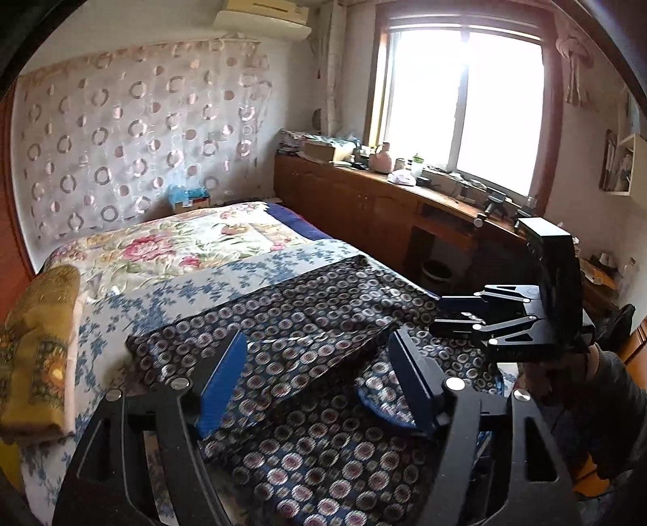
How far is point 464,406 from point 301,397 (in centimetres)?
18.1

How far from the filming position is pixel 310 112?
199.0 centimetres

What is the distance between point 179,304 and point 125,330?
9.2cm

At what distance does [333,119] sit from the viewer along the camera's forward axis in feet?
6.040

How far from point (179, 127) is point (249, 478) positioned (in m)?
1.999

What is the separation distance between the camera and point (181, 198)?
5.113ft

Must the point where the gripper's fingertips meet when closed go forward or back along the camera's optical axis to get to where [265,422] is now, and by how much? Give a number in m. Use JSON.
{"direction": "forward", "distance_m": 0.060}

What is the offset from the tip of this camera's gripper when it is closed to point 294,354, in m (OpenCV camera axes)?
(-0.023, 0.049, 0.122)

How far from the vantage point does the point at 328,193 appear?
5.716 feet

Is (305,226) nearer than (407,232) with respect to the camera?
Yes

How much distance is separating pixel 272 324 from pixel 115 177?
5.981ft

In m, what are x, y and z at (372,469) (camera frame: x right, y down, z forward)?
(0.046, 0.161, 0.157)

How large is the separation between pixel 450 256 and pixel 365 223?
637 mm

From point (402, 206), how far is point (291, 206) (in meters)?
1.009

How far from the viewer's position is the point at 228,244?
3.283 feet

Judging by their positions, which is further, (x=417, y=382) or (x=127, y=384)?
(x=127, y=384)

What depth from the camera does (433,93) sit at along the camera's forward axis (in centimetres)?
131.2

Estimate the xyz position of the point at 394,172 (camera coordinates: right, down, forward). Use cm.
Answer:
(48.4, -62.4, 141.1)

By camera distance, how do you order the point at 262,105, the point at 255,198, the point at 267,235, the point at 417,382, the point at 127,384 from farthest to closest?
the point at 255,198
the point at 262,105
the point at 267,235
the point at 127,384
the point at 417,382

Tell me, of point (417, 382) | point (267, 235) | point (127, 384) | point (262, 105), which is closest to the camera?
point (417, 382)

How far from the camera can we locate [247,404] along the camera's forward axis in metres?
0.196

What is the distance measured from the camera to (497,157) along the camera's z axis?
3.871ft

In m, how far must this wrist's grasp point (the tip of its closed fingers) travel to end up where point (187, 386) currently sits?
0.074

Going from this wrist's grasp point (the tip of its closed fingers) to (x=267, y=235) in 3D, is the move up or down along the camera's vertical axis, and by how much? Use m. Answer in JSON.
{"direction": "up", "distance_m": 0.208}

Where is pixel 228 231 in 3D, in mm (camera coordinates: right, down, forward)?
(-404, -196, 1099)

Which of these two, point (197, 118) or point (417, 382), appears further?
point (197, 118)

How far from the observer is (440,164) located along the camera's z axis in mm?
1513
